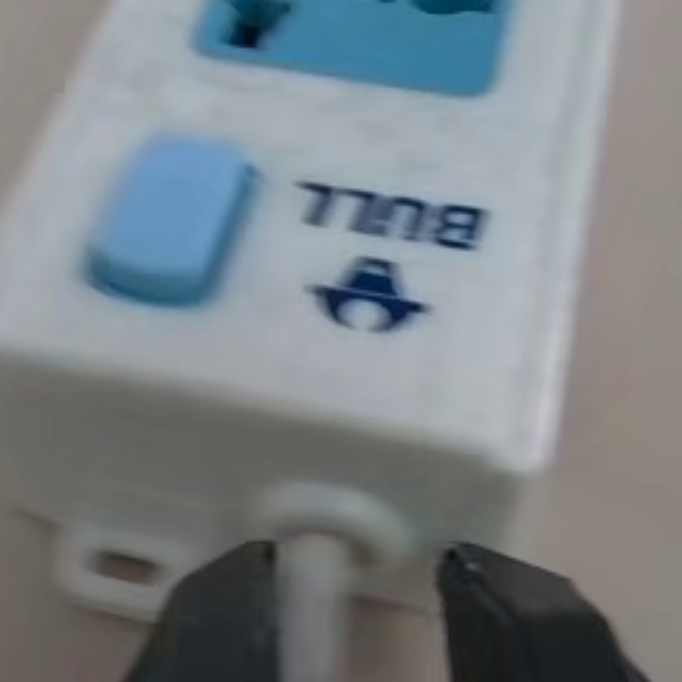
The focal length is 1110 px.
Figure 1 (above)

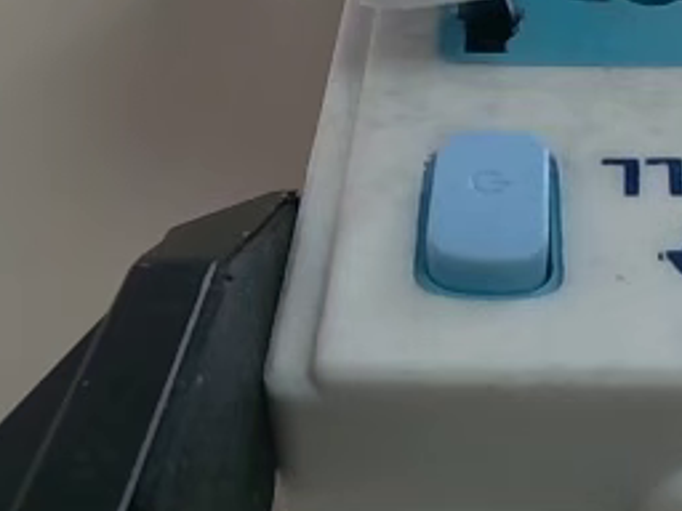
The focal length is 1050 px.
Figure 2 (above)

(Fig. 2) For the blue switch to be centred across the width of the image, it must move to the left.
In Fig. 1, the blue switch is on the left.
